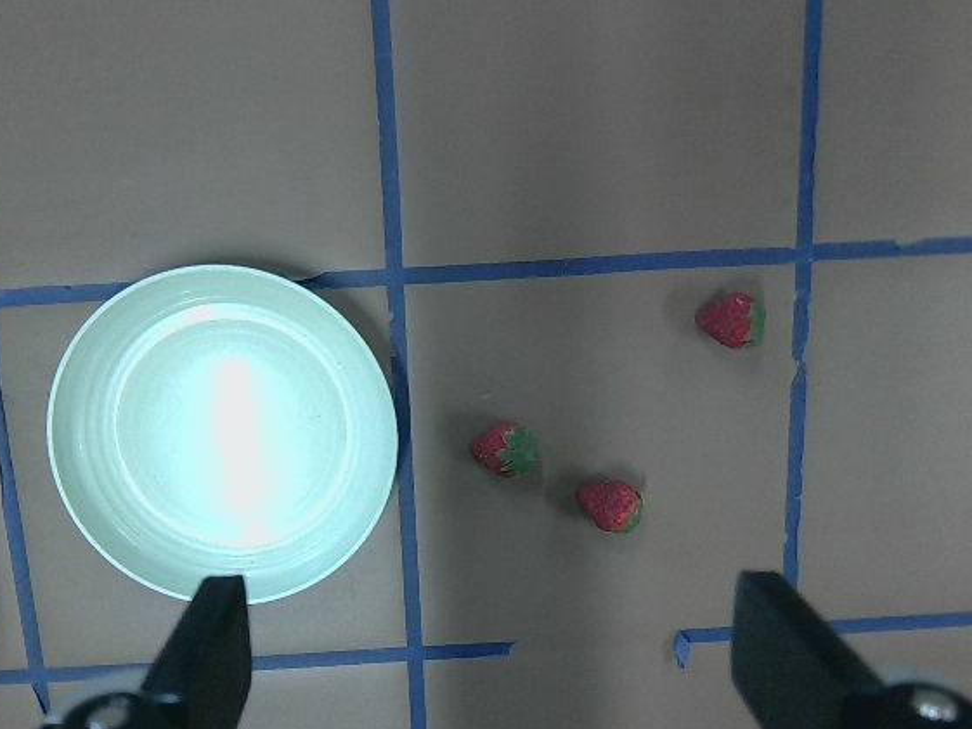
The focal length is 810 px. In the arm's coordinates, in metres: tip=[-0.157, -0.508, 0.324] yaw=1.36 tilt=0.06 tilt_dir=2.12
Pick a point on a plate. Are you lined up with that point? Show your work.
Plate: at (222, 432)
Where the gripper would land: (440, 374)
Offset right in the picture ≈ -0.128 m
Offset up in the picture ≈ -0.032 m
Picture right, in the arm's axes = (cos(yaw), sin(yaw)) = (cos(1.36), sin(1.36)) = (0.209, 0.978)
Picture up, in the arm's axes = (-sin(yaw), cos(yaw)) = (-0.978, 0.209)
Move = offset right * picture right + offset up * picture up = -0.128 * (0.209, 0.978) + (-0.032) * (-0.978, 0.209) = (0.005, -0.132) m
Target = tip + move = (-0.157, -0.508) + (0.005, -0.132) = (-0.152, -0.640) m
Distance to move = sqrt(0.005^2 + (-0.132)^2) = 0.132 m
Lined up (within 0.02 m)? 0.132 >= 0.02, so no
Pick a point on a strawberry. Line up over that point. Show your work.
Strawberry: at (732, 319)
Where the gripper would land: (440, 374)
Offset right in the picture ≈ 0.161 m
Offset up in the picture ≈ 0.030 m
Picture right, in the arm's axes = (cos(yaw), sin(yaw)) = (cos(1.36), sin(1.36)) = (0.209, 0.978)
Picture up, in the arm's axes = (-sin(yaw), cos(yaw)) = (-0.978, 0.209)
Move = offset right * picture right + offset up * picture up = 0.161 * (0.209, 0.978) + 0.030 * (-0.978, 0.209) = (0.004, 0.164) m
Target = tip + move = (-0.157, -0.508) + (0.004, 0.164) = (-0.153, -0.344) m
Distance to move = sqrt(0.004^2 + 0.164^2) = 0.164 m
Already lined up (within 0.02 m)? 0.164 >= 0.02, so no
